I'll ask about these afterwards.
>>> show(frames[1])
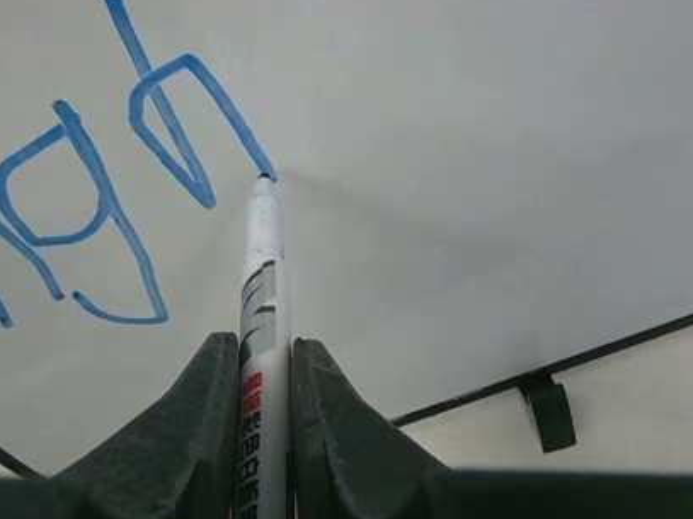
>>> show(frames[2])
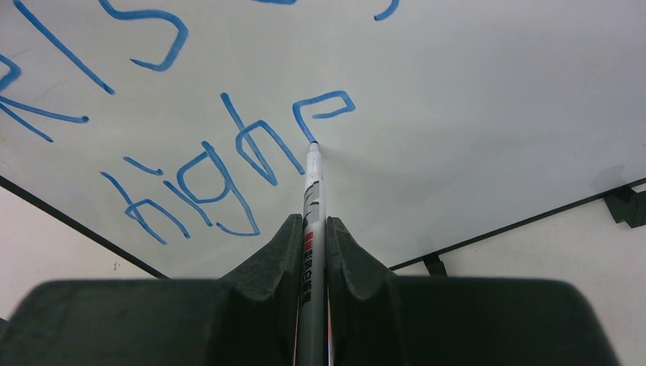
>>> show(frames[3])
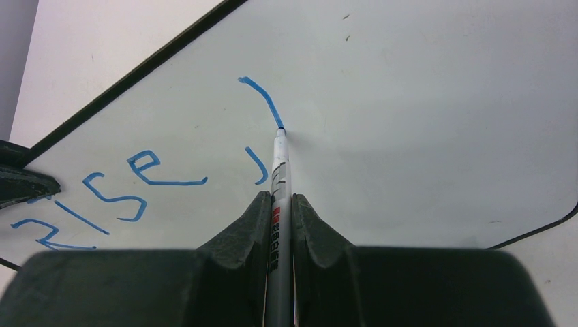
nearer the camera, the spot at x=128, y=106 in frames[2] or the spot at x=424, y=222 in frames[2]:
the spot at x=128, y=106 in frames[2]
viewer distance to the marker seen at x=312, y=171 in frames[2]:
160 mm
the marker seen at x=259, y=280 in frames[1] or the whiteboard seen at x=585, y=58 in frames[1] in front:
the marker
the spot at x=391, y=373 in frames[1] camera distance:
263 mm
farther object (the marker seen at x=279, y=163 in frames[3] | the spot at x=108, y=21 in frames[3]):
the spot at x=108, y=21 in frames[3]
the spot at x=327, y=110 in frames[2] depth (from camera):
164 mm
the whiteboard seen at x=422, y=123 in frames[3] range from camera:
183 mm
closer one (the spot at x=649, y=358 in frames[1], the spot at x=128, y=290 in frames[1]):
the spot at x=128, y=290 in frames[1]
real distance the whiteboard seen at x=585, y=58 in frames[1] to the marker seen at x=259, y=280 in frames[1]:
99 mm
